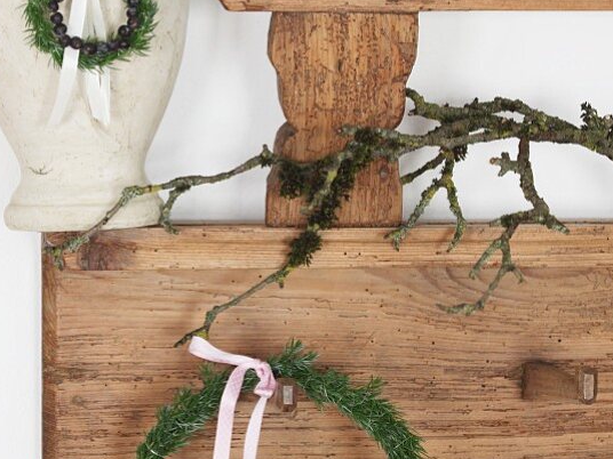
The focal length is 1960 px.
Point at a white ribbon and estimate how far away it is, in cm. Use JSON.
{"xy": [76, 15], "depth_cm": 118.3}
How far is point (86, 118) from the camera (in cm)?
120.1
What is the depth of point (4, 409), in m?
1.303
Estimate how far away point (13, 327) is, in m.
1.302
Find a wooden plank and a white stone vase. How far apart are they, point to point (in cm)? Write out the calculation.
Wooden plank: at (337, 98), depth ≈ 124.5 cm
White stone vase: at (31, 77), depth ≈ 119.7 cm
Gap in the image plane ≈ 19.1 cm
Depth gap = 124.5 − 119.7 = 4.8 cm
Distance = √(gap in the image plane² + depth gap²) = √(19.1² + 4.8²) = 19.7 cm
